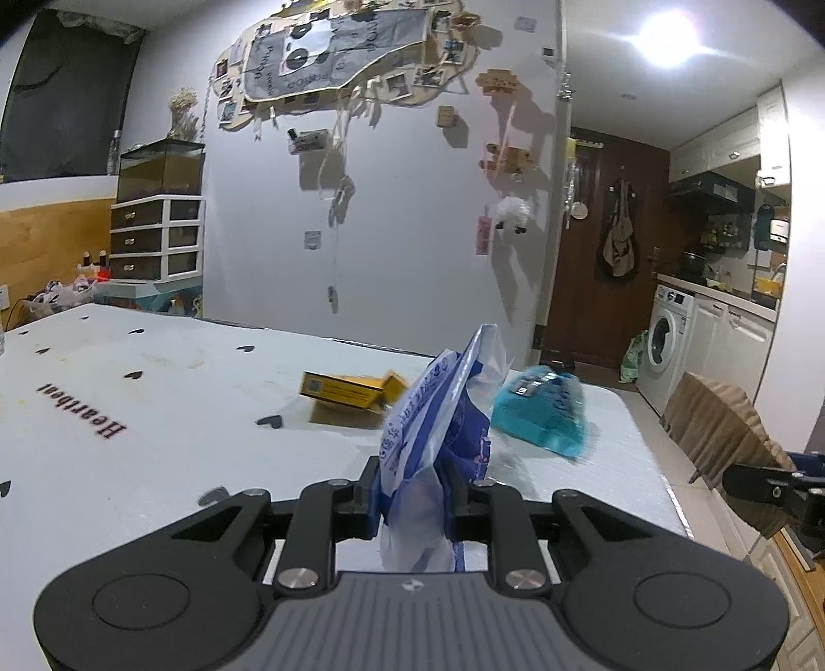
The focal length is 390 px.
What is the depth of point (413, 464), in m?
0.119
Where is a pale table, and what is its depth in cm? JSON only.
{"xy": [155, 424], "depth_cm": 31.3}
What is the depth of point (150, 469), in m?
0.252
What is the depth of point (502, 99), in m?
0.811
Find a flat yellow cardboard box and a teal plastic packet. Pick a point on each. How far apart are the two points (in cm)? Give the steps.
Flat yellow cardboard box: pixel (345, 391), depth ~ 35.5 cm
Teal plastic packet: pixel (541, 418), depth ~ 35.0 cm
Offset across the image ~ 18.6 cm
Depth offset = 35.5 - 35.0 = 0.5 cm
Total distance = sqrt(offset across the image**2 + depth offset**2) = sqrt(18.6**2 + 0.5**2) = 18.6 cm
